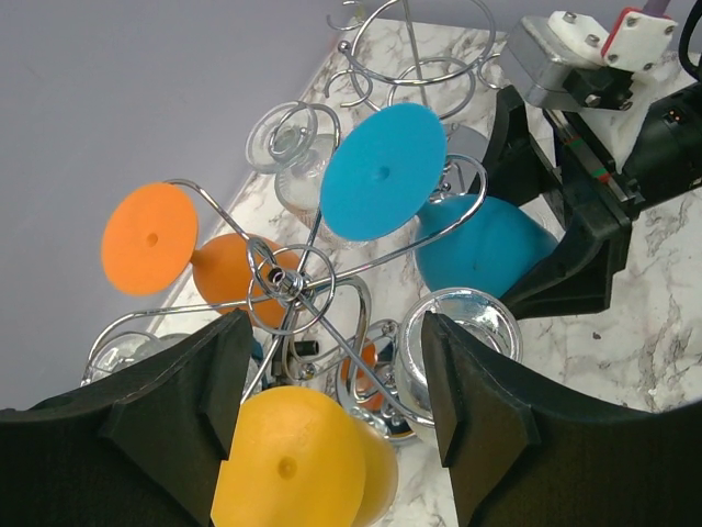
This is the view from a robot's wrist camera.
From where this photo was taken, how far away is the rack @ (286, 282)?
9.6 inches
Can you tell if point (428, 469) is closer to the camera than point (522, 26)?
no
Give me the range from the camera to point (479, 148).
24.4 inches
does point (69, 240) sit further than 30 inches away from the lens
no
Say which is more distant from the camera: point (540, 356) or point (463, 432).
point (540, 356)
Give the depth of point (441, 470) relative to the camera.
18.9 inches
